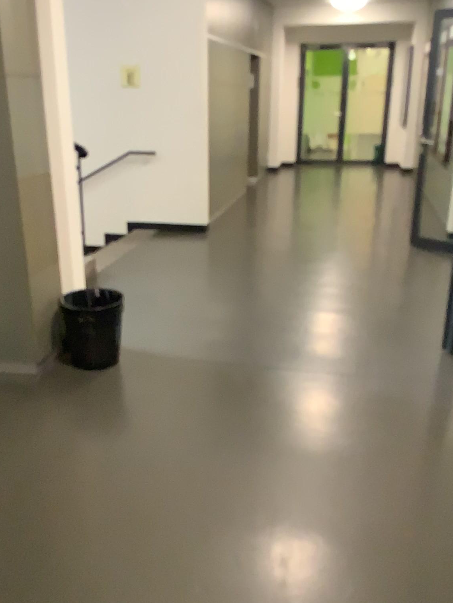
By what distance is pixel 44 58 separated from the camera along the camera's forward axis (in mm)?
3242

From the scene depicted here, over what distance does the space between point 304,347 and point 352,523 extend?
65.5 inches

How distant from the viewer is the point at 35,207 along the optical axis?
3.39 meters

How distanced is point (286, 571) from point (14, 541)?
952 millimetres

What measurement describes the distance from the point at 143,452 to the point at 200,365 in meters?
0.96

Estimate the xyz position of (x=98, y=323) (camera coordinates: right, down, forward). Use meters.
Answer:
(-0.72, 0.13, 3.51)

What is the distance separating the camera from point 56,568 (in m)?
2.07

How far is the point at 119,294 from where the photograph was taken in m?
4.21

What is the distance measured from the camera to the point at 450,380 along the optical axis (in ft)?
11.4

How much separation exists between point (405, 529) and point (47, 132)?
2577mm

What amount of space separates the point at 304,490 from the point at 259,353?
54.6 inches

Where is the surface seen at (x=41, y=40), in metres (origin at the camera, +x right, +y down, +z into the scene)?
(-0.95, -1.34, 3.21)

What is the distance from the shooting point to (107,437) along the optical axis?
2.89 meters

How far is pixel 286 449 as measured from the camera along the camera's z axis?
9.23 ft

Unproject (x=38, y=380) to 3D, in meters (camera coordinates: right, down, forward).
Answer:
(-1.04, 0.44, 3.46)

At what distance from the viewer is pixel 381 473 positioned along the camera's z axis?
2.64m

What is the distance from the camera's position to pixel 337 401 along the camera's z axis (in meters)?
3.24

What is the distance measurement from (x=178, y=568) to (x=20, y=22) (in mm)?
2669
